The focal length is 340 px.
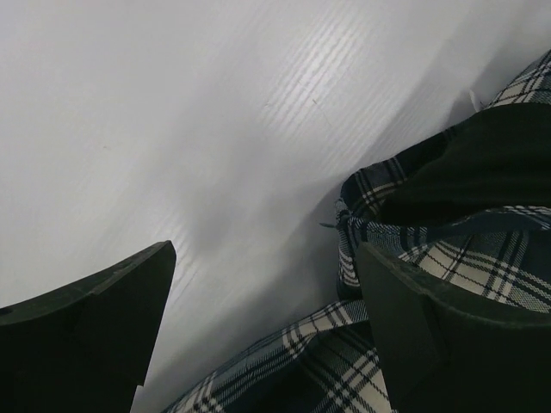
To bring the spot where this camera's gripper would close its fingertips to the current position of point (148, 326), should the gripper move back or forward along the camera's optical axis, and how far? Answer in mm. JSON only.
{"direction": "back", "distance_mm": 28}

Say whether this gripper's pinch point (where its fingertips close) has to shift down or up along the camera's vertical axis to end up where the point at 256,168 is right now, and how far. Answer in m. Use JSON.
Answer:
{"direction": "up", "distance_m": 0.046}

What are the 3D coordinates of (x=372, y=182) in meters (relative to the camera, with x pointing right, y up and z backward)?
(0.065, 0.020, -0.231)

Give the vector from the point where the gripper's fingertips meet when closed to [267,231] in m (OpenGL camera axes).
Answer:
(-0.002, 0.002, -0.090)

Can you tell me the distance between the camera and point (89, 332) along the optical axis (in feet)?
0.273

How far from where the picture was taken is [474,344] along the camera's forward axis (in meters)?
0.062

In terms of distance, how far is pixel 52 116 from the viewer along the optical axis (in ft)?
0.713

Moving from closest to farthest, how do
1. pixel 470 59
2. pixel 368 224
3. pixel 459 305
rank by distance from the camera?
pixel 459 305, pixel 368 224, pixel 470 59

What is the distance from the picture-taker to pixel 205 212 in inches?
9.17

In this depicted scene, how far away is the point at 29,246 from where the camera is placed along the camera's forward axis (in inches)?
8.83

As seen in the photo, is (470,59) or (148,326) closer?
(148,326)

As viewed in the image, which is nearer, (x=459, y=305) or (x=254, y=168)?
(x=459, y=305)

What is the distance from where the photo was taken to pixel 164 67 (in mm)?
221

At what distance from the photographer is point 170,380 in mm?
242

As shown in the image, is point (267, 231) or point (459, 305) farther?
point (267, 231)

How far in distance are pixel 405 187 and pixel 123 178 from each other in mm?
187

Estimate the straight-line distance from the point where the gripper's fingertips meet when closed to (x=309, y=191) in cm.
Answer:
9.8

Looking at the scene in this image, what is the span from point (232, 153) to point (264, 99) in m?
0.043

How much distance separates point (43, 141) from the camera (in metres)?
0.218

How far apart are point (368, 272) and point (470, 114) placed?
0.584ft

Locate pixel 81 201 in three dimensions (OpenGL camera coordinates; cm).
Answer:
(-13.2, 0.6, -22.5)

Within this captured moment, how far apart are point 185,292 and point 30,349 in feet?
0.581

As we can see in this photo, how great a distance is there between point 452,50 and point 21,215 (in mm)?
317

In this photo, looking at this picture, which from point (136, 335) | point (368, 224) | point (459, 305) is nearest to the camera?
point (459, 305)

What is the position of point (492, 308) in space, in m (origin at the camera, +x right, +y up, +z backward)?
(0.048, -0.022, -0.074)

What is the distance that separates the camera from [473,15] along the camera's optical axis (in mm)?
235

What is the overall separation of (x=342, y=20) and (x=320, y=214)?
134 millimetres
